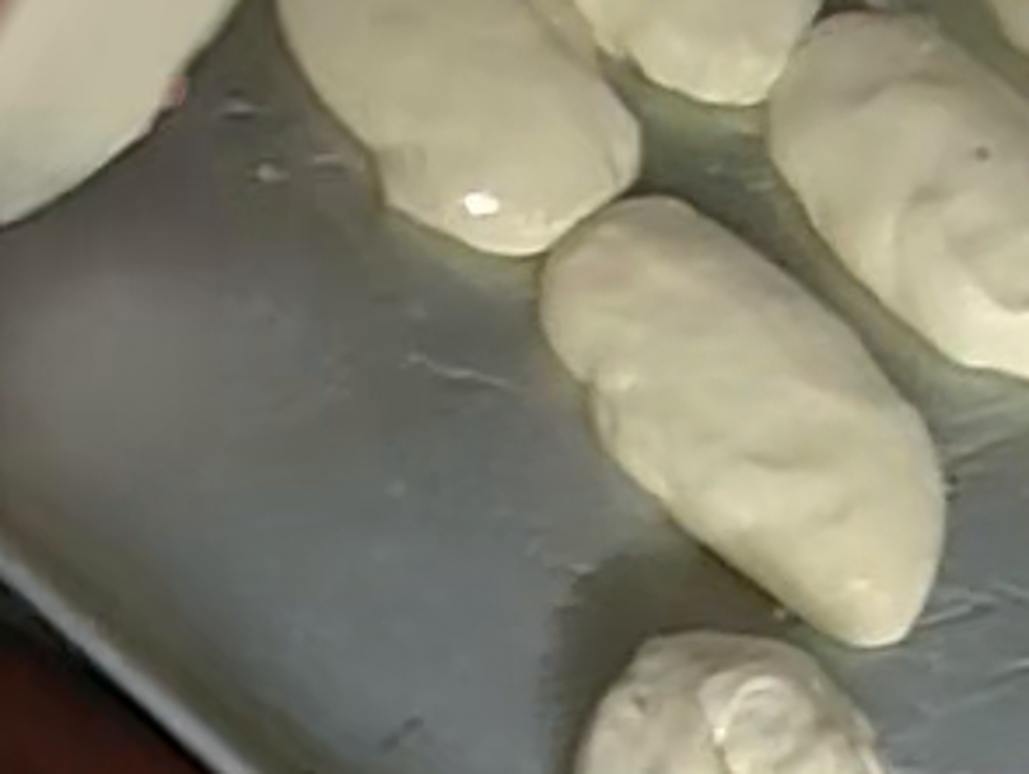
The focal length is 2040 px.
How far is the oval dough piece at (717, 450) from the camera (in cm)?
52.4
